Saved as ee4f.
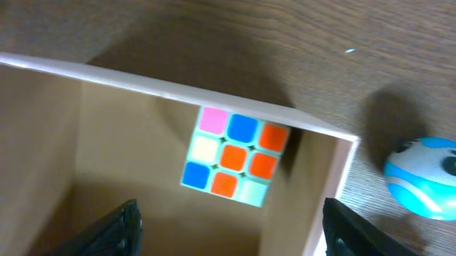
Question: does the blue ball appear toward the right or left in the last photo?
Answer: right

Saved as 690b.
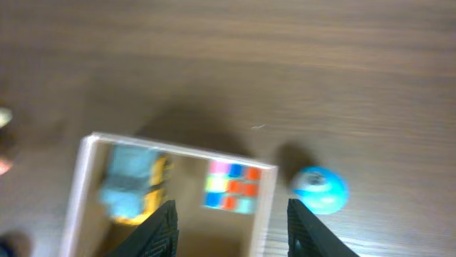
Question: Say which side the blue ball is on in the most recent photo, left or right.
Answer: right

